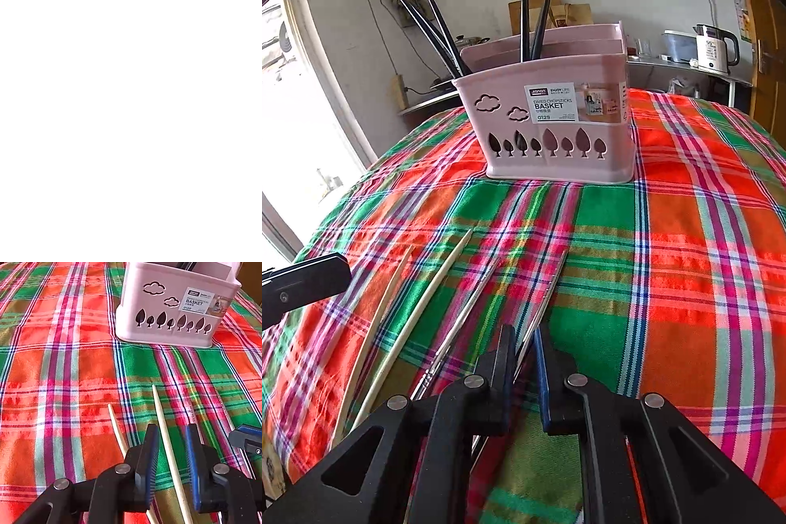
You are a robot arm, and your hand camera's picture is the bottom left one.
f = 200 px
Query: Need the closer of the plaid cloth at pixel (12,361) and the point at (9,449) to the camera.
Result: Going with the point at (9,449).
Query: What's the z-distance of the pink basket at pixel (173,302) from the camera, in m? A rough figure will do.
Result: About 0.22 metres.
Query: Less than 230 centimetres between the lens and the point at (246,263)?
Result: Yes.
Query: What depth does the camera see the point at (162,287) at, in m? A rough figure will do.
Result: I'd estimate 0.21 metres.
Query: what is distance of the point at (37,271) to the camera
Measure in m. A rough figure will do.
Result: Depth: 0.38 metres.
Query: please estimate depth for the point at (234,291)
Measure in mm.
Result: I'd say 208 millimetres.
